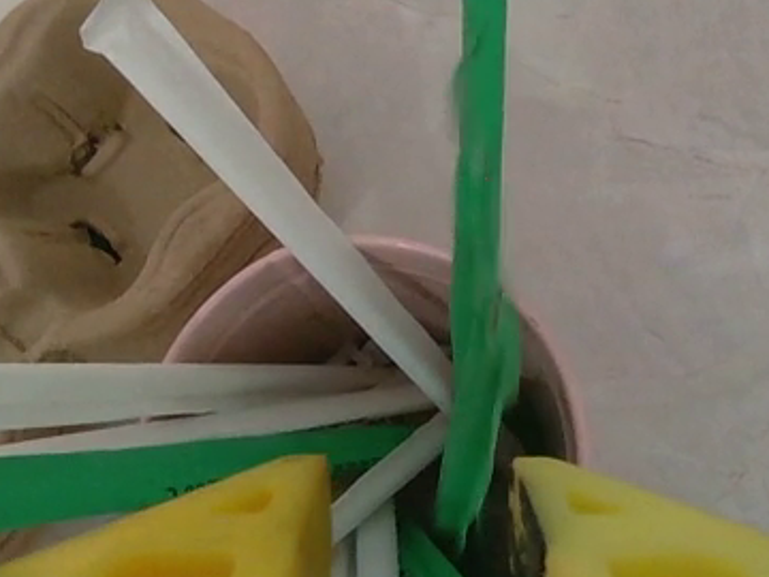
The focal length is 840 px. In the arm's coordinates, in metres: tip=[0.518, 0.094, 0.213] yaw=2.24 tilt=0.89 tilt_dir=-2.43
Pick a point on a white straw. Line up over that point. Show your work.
White straw: pixel (124, 30)
Where the gripper would land: (447, 534)
Offset right in the picture ≈ -0.048 m
Offset up in the picture ≈ 0.075 m
Picture right, in the arm's axes = (cos(yaw), sin(yaw)) = (cos(2.24), sin(2.24)) = (-0.620, 0.784)
Picture up, in the arm's axes = (-sin(yaw), cos(yaw)) = (-0.784, -0.620)
Move = offset right * picture right + offset up * picture up = -0.048 * (-0.620, 0.784) + 0.075 * (-0.784, -0.620) = (-0.029, -0.084) m
Goal = tip + move = (0.518, 0.094) + (-0.029, -0.084) = (0.489, 0.010) m
Distance to move = sqrt((-0.029)^2 + (-0.084)^2) = 0.089 m
Already lined up (within 0.02 m)? 0.089 >= 0.02, so no
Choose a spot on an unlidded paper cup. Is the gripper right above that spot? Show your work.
Unlidded paper cup: pixel (272, 315)
Where the gripper would land: (447, 534)
Offset right in the picture ≈ -0.042 m
Offset up in the picture ≈ 0.051 m
Picture right, in the arm's axes = (cos(yaw), sin(yaw)) = (cos(2.24), sin(2.24)) = (-0.620, 0.784)
Picture up, in the arm's axes = (-sin(yaw), cos(yaw)) = (-0.784, -0.620)
Move = offset right * picture right + offset up * picture up = -0.042 * (-0.620, 0.784) + 0.051 * (-0.784, -0.620) = (-0.014, -0.065) m
Goal = tip + move = (0.518, 0.094) + (-0.014, -0.065) = (0.504, 0.029) m
Distance to move = sqrt((-0.014)^2 + (-0.065)^2) = 0.066 m
Lined up (within 0.02 m)? 0.066 >= 0.02, so no
